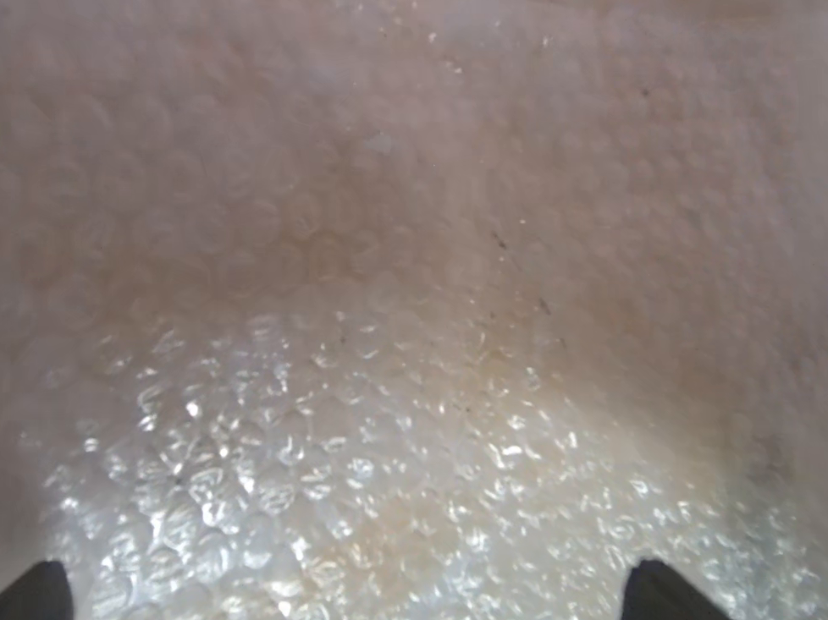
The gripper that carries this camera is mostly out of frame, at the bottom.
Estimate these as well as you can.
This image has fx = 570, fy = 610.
<question>How far away is the bubble wrap seen at (313, 455) from the hand's fingertips?</question>
<answer>3.9cm</answer>
